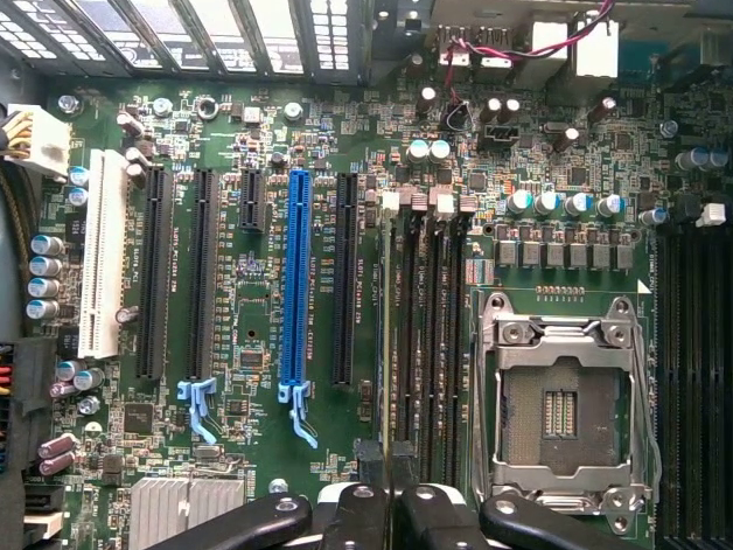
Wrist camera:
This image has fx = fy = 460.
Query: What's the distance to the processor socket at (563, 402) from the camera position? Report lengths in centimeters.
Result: roughly 20.0 cm
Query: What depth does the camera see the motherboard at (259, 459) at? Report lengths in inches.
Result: roughly 7.8 in
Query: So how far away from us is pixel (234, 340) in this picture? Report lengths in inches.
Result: roughly 7.9 in
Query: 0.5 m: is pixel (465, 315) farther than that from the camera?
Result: no
